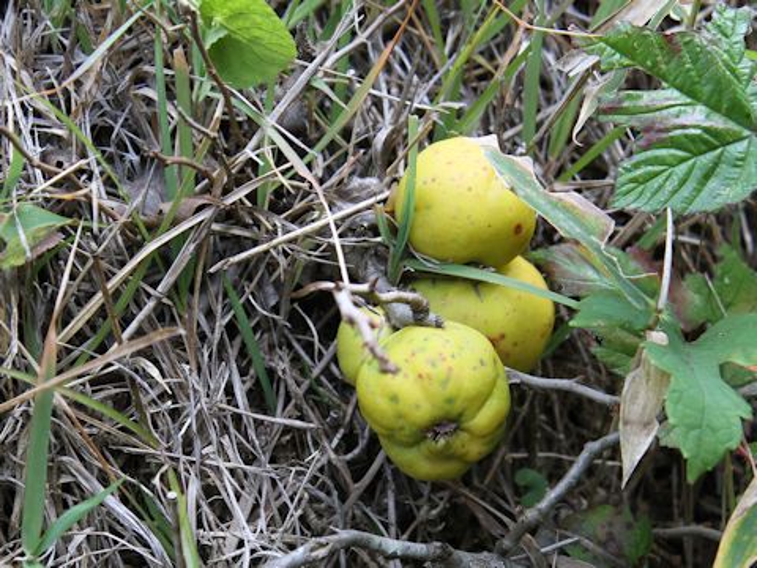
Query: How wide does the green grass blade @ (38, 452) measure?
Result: Close to 0.2 in.
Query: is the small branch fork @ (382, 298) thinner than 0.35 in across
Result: No.
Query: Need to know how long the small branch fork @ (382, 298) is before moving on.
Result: Best guess, 1.7 in.
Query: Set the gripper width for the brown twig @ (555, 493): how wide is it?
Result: I'd say 0.2 in.
